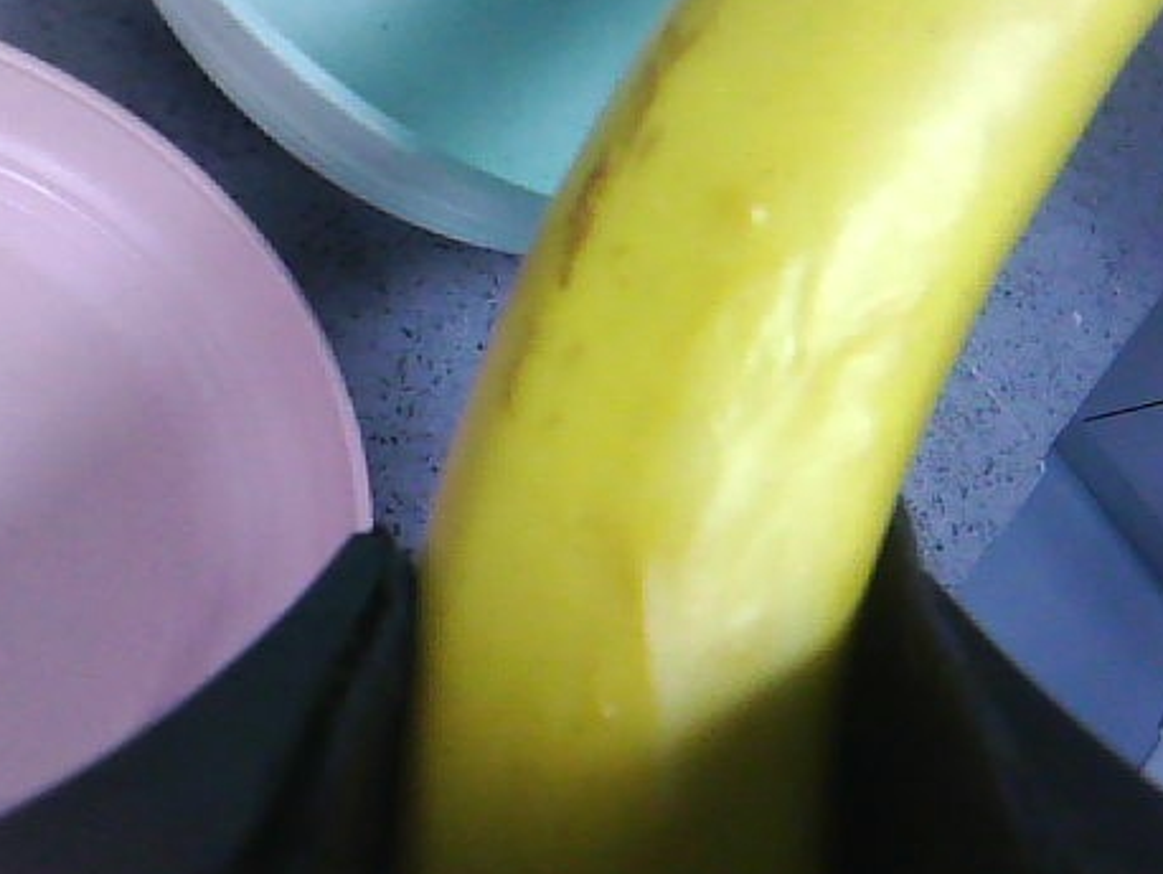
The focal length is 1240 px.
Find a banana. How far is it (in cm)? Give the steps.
Location: (788, 214)
Edge pixels: (517, 287), (913, 444)
Size in the image = √((913 − 517)² + (444 − 287)²) = 426 px
Physical size ≈ 3.7 cm
Distance = focal length × physical size ÷ size in the image = 1240 × 3.7 ÷ 426 = 10.8 cm
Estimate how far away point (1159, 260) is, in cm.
41.3
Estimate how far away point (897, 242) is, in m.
0.102
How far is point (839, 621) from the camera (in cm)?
10.6
